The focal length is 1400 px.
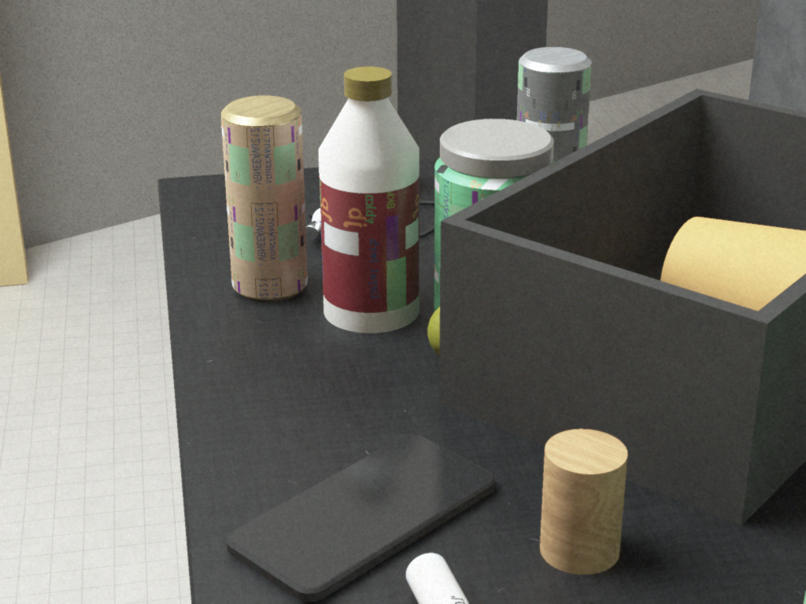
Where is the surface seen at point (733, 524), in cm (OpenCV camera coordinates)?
(17.4, 11.7, 73.6)

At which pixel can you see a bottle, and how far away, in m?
(370, 210), 0.887 m

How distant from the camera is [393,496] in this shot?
2.446ft

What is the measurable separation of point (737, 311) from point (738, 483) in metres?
0.10

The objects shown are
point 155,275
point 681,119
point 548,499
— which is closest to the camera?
point 548,499

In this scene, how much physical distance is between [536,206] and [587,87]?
20.3 cm

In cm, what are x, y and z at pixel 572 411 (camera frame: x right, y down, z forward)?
(9.5, 6.1, 78.1)

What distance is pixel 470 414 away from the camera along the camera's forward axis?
2.735 feet

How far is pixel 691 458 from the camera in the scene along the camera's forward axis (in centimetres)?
74.0

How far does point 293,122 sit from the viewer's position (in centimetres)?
91.7

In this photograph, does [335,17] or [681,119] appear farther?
[335,17]

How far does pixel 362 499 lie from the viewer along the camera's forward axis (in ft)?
2.44

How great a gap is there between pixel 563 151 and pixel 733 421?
1.194 feet

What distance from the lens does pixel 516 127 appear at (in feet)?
2.96

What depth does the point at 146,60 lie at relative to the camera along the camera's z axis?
3.15 meters

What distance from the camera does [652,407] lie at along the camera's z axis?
2.442 ft

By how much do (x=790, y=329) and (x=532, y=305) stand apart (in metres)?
0.14

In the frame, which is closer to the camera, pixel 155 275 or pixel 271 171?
pixel 271 171
